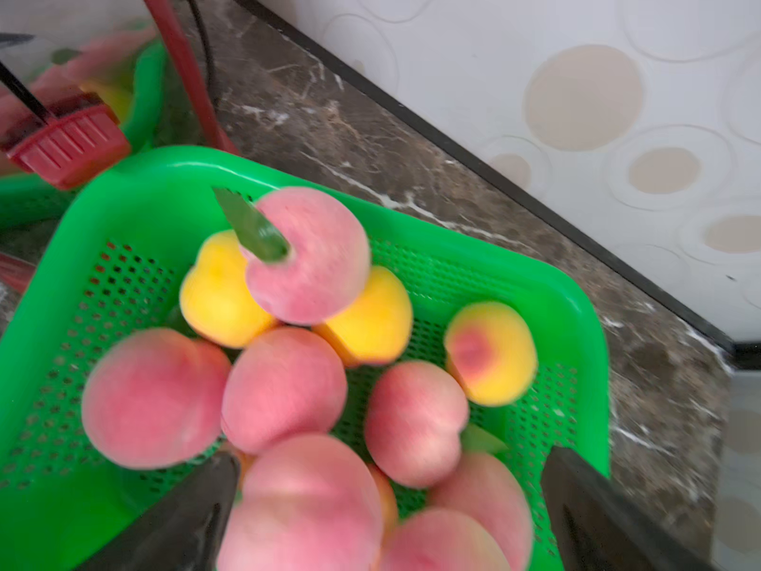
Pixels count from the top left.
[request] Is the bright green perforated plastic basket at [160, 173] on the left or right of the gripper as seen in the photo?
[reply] left
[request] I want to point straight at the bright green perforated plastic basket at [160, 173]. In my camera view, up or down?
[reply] up
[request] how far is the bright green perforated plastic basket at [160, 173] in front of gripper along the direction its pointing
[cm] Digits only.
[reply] 14.1
